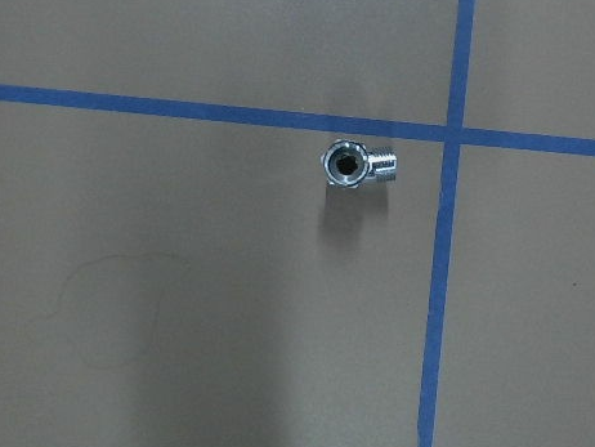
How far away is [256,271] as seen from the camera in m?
0.365

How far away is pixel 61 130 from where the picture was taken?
1.210 feet

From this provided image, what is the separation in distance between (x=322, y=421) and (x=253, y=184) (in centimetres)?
15.1

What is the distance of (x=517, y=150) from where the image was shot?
356 millimetres

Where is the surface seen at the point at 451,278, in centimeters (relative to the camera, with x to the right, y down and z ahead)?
(9.4, 3.4, 35.9)

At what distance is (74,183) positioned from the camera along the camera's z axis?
1.210ft

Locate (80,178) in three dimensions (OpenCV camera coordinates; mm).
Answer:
(-132, -28, 369)

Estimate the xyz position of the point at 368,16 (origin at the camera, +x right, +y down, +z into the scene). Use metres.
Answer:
(0.044, -0.126, 0.359)

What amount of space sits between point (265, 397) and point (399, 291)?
10.4 cm

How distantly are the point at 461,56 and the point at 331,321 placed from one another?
0.180 meters

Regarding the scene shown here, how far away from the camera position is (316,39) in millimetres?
361

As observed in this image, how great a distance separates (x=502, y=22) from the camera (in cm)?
35.5

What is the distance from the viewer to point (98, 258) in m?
0.369

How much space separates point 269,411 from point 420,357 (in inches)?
3.85

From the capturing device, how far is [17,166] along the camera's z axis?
37.0cm

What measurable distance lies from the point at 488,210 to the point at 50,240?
0.879 feet

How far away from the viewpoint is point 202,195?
0.366m

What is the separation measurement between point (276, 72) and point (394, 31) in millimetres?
76
